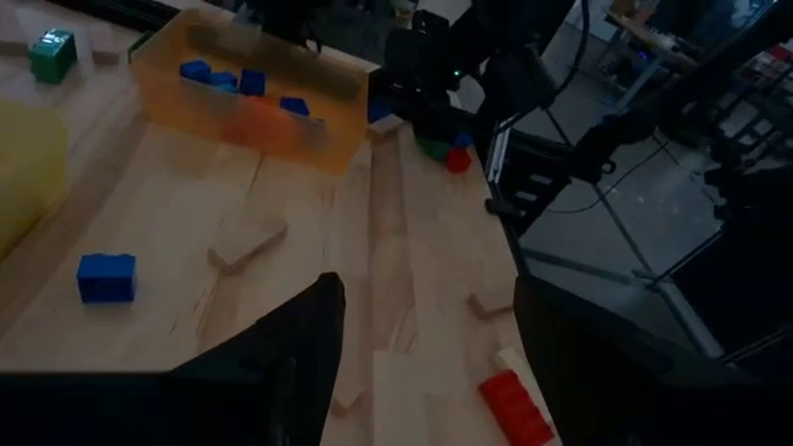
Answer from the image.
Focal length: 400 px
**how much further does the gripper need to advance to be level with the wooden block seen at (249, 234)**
250 millimeters.

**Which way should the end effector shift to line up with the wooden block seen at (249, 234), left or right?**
Left.

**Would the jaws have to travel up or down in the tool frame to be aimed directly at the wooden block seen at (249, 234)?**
Down.

